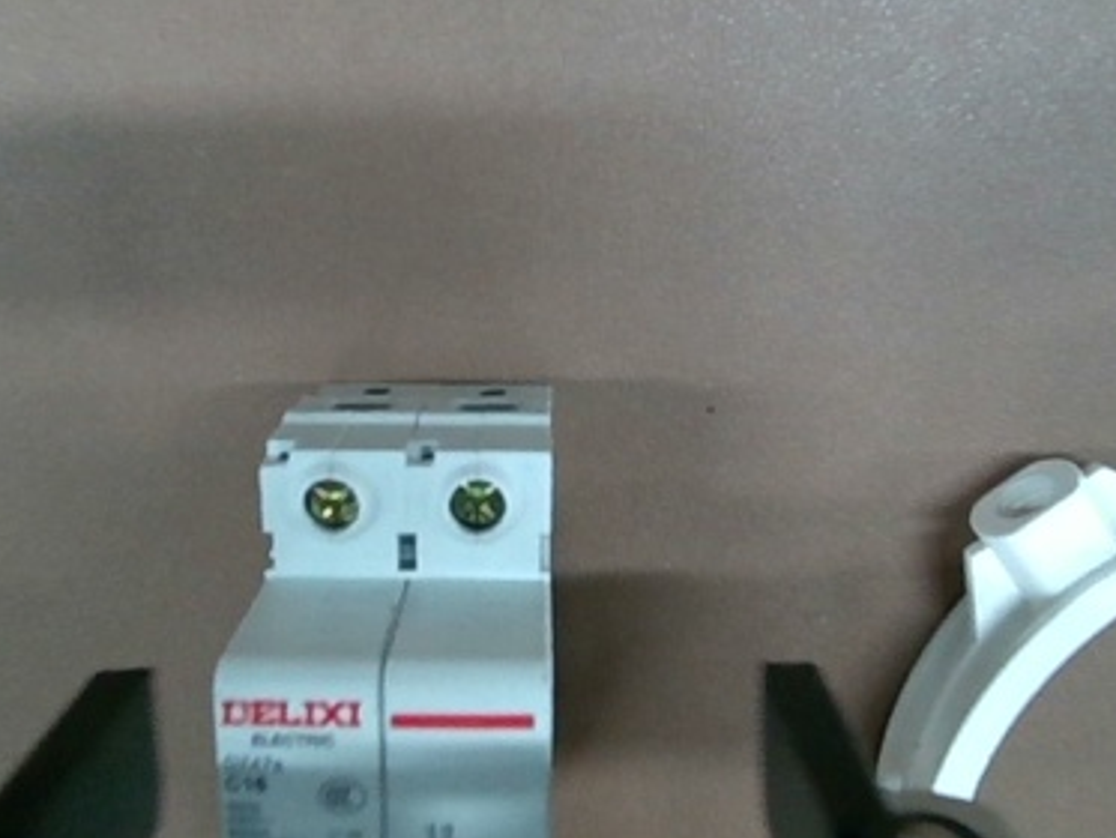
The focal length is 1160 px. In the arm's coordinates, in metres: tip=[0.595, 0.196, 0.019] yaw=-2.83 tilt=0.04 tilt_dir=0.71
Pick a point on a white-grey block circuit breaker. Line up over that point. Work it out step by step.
White-grey block circuit breaker: pixel (393, 755)
Spot straight below the gripper: (457, 698)
Error right in the picture ≈ -0.003 m
Error up in the picture ≈ 0.015 m (measured in the arm's xy plane; from this camera angle, the point appears below the landing spot)
Picture right, in the arm's axes = (cos(yaw), sin(yaw)) = (cos(-2.83), sin(-2.83)) = (-0.952, -0.307)
Picture up, in the arm's axes = (-sin(yaw), cos(yaw)) = (0.307, -0.952)
Move = error right × picture right + error up × picture up = -0.003 × (-0.952, -0.307) + 0.015 × (0.307, -0.952) = (0.007, -0.013) m
Target = tip + move = (0.595, 0.196) + (0.007, -0.013) = (0.602, 0.183) m
Length of the move = √(0.007² + (-0.013)²) = 0.015 m
Lined up to begin with (within 0.02 m)? 0.015 < 0.02, so yes
